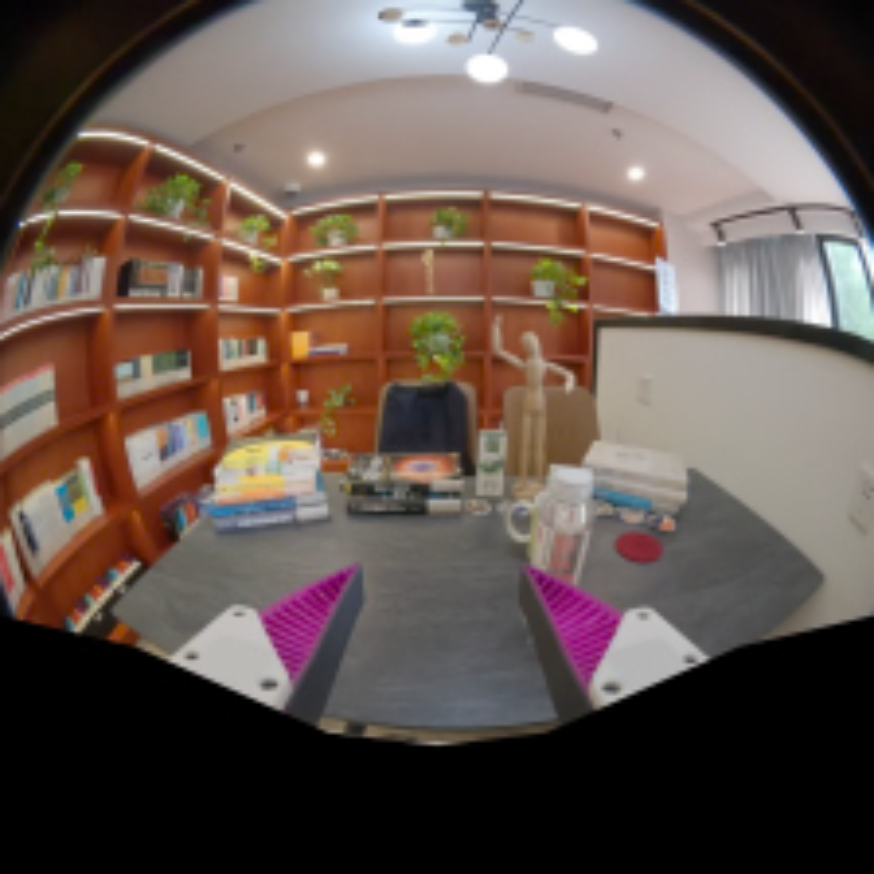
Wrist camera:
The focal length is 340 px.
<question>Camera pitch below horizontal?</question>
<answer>16 deg</answer>
